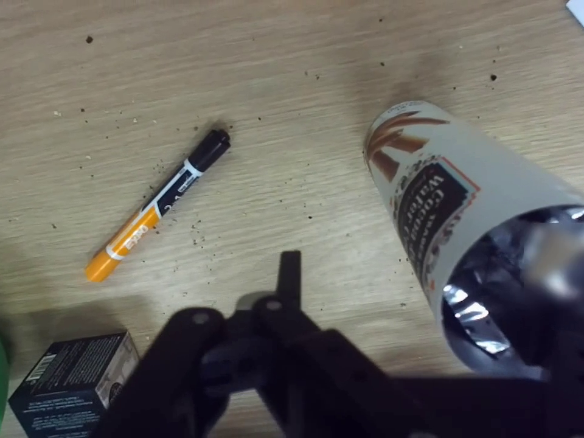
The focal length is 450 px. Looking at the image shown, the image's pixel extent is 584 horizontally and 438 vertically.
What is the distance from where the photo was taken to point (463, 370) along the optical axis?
0.39m

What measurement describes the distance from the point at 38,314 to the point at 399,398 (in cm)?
38.3

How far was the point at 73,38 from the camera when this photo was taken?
0.962 feet

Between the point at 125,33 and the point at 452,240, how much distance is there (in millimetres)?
251

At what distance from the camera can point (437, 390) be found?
9.0 cm

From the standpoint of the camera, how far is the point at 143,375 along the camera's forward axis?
9.4cm

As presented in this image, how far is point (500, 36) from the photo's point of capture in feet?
0.90

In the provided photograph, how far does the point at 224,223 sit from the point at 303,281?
78mm

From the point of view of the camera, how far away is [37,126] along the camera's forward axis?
31.7 cm

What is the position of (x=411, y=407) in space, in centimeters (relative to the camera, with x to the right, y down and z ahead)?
(2.0, 3.2, 7.4)

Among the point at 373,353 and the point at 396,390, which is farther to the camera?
the point at 373,353

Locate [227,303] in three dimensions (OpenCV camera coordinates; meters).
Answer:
(-0.052, 0.069, 0.368)

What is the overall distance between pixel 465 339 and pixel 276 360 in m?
0.06

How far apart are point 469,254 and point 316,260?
219 millimetres

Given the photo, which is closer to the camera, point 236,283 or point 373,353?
point 236,283

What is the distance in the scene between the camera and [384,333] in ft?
1.23

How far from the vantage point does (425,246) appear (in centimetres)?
15.3

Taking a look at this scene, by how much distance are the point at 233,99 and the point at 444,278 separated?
8.38 inches

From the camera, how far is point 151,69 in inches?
11.71

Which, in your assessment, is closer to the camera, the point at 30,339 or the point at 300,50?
the point at 300,50

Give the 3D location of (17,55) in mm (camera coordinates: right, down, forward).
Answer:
(-176, -106, 299)

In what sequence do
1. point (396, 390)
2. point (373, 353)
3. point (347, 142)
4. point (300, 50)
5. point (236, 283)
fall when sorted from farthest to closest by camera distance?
point (373, 353)
point (236, 283)
point (347, 142)
point (300, 50)
point (396, 390)

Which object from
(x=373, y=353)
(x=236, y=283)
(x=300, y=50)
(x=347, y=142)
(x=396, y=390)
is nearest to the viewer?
(x=396, y=390)
